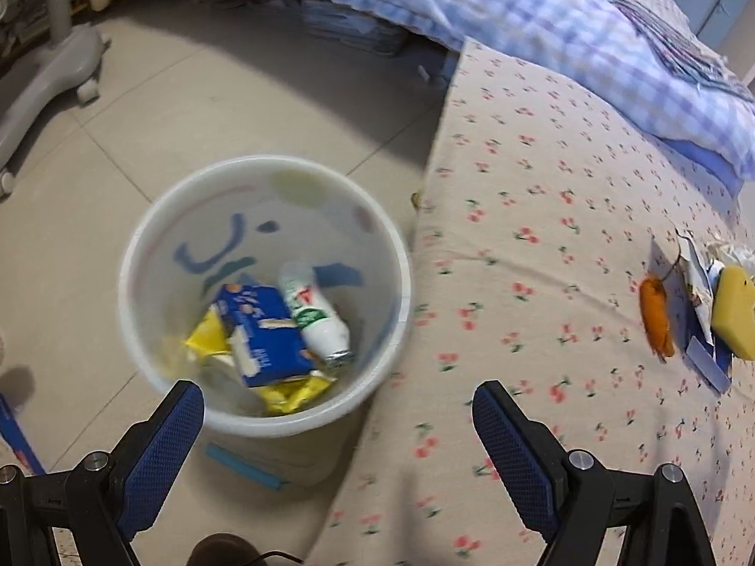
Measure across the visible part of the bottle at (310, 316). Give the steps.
True size ~ 3.5 cm
Edge pixels: (296, 324), (332, 306)
Size in the image = sqrt((332 - 296)**2 + (324 - 306)**2) = 40 px
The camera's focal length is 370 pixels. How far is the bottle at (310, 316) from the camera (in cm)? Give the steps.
Depth = focal length * true size / size in the image = 370 * 3.5 / 40 = 32.4 cm
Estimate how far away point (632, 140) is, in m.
0.304
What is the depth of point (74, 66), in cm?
59.3
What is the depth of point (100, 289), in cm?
49.9
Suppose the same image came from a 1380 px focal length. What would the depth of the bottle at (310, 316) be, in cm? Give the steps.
Depth = focal length * true size / size in the image = 1380 * 3.5 / 40 = 120.8 cm
